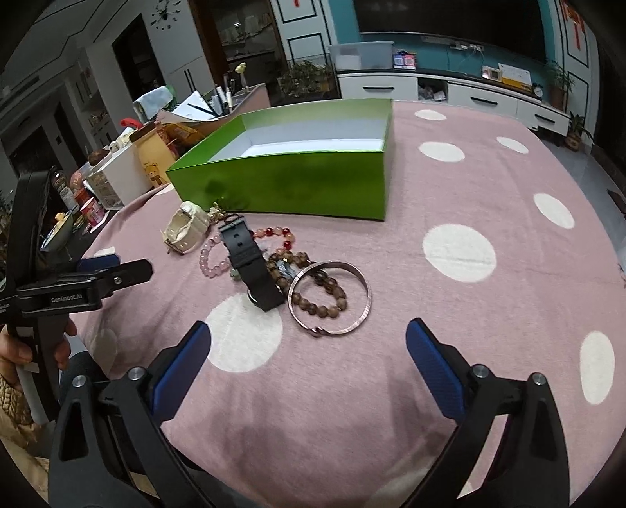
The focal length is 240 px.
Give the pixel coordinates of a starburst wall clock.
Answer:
[162, 11]

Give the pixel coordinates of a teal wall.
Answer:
(438, 53)

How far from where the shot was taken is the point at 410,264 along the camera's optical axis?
18.6 cm

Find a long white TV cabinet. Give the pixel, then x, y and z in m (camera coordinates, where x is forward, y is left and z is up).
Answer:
[462, 91], at (1.178, -1.104, 1.175)

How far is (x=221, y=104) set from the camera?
0.49m

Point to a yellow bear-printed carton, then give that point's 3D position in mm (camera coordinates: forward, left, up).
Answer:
(155, 160), at (384, 310, 188)

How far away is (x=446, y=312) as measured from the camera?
0.15 m

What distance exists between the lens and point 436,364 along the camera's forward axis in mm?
76

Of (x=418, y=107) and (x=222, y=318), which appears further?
(x=418, y=107)

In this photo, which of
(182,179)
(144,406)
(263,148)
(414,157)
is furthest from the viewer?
(263,148)

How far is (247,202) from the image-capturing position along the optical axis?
266 millimetres

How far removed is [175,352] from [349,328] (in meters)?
0.12

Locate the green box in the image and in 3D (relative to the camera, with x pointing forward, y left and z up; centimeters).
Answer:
(289,187), at (23.0, 2.0, 6.5)

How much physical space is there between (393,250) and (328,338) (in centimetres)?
9.4

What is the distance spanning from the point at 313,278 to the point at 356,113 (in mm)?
280

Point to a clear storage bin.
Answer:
(360, 54)

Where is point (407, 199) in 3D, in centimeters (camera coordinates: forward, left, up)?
(24.1, -10.5, 5.9)

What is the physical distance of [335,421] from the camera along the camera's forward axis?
12.1 cm

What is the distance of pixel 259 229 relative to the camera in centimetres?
24.7

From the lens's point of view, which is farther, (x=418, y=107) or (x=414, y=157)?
(x=418, y=107)

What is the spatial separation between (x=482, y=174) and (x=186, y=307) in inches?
15.10

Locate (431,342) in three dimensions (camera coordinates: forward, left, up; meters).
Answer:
(0.085, -0.050, -0.036)

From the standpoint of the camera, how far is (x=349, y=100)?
0.31 meters
